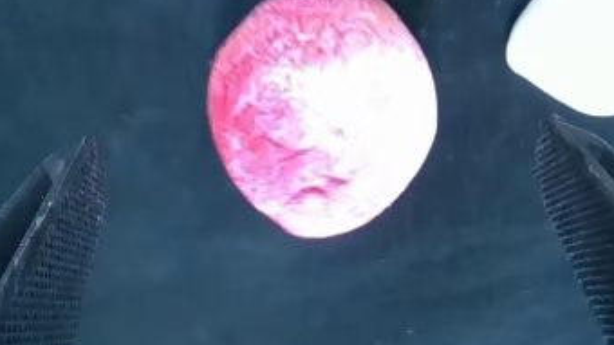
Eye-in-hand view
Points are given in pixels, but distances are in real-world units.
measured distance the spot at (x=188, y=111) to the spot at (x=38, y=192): 11 centimetres
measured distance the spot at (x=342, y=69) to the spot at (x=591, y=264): 7 centimetres
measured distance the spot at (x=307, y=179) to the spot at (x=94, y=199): 6 centimetres
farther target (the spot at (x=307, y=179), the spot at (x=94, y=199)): the spot at (x=307, y=179)
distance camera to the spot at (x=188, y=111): 20 centimetres
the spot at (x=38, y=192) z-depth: 10 centimetres
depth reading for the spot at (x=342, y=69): 15 centimetres
